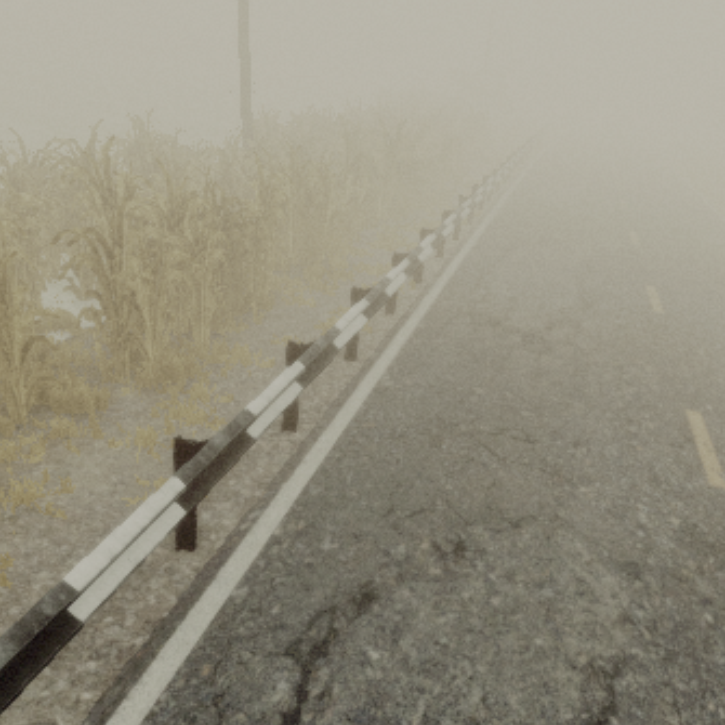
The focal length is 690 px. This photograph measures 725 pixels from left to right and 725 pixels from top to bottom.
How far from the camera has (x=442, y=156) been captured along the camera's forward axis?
21.4 meters

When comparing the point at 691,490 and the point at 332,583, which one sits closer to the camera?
the point at 332,583

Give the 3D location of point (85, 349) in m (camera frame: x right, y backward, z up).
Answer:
(-2.91, -7.74, 0.08)

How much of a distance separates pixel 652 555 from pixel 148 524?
12.1 ft

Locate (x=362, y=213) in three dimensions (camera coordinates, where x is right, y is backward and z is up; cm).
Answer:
(7, -1473, 295)

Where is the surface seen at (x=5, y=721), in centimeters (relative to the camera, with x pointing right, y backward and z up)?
(-186, -358, -190)

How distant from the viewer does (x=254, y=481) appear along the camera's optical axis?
5.88 m

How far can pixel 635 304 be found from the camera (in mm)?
11687

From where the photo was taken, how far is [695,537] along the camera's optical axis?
17.4 ft

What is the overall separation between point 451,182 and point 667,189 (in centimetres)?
1113

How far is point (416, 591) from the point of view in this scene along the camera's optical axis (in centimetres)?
448

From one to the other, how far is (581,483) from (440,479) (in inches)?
50.4

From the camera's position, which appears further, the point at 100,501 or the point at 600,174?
the point at 600,174

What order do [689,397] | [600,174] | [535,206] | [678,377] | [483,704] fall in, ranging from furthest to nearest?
[600,174]
[535,206]
[678,377]
[689,397]
[483,704]

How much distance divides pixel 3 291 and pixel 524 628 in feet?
15.9

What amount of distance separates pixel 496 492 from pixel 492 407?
67.5 inches

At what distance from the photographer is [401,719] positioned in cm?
350

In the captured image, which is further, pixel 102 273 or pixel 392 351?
pixel 392 351

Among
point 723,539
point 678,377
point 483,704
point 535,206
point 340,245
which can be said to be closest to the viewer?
point 483,704

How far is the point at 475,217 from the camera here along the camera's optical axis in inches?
725

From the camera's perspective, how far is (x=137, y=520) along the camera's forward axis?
373 cm
